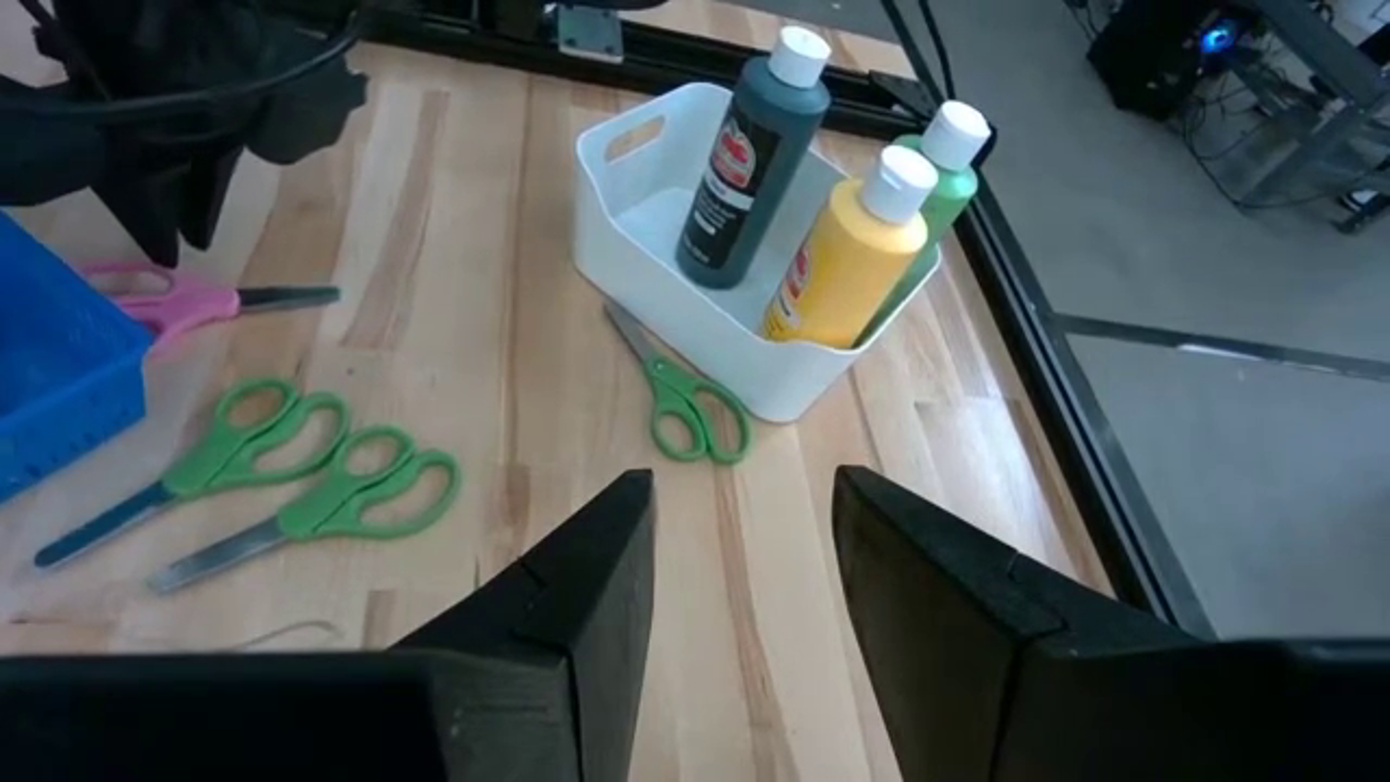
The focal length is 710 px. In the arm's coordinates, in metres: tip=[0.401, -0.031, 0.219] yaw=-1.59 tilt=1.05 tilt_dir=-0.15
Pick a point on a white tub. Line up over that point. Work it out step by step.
White tub: pixel (650, 218)
Going straight down, the gripper lands: below the picture
Offset right in the picture ≈ 0.009 m
Offset up in the picture ≈ 0.339 m
Picture right, in the arm's axes = (cos(yaw), sin(yaw)) = (cos(-1.59), sin(-1.59)) = (-0.019, -1.000)
Picture up, in the arm's axes = (-sin(yaw), cos(yaw)) = (1.000, -0.019)
Move = offset right × picture right + offset up × picture up = 0.009 × (-0.019, -1.000) + 0.339 × (1.000, -0.019) = (0.339, -0.015) m
Goal = tip + move = (0.401, -0.031) + (0.339, -0.015) = (0.740, -0.046) m
Length of the move = √(0.339² + (-0.015)²) = 0.339 m
Lined up already (within 0.02 m)? 0.339 ≥ 0.02, so no
